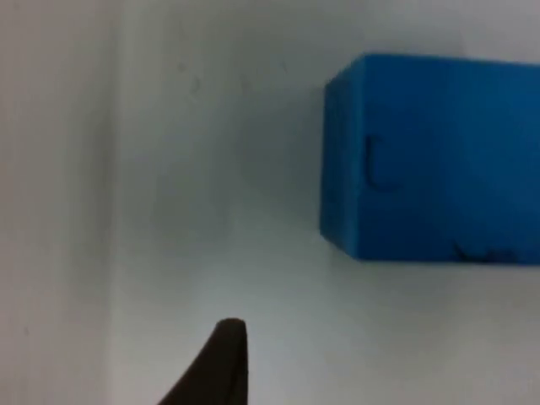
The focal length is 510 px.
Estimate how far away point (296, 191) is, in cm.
17.4
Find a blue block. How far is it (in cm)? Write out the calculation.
Pixel: (430, 179)
Edges: (429, 261), (434, 58)
Size in the image = √((434 − 429)² + (261 − 58)²) = 203 px
Physical size ≈ 4.9 cm
Distance from the camera = focal length × physical size / size in the image = 510 × 4.9 / 203 = 12.3 cm
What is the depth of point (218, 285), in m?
0.174
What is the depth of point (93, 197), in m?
0.168
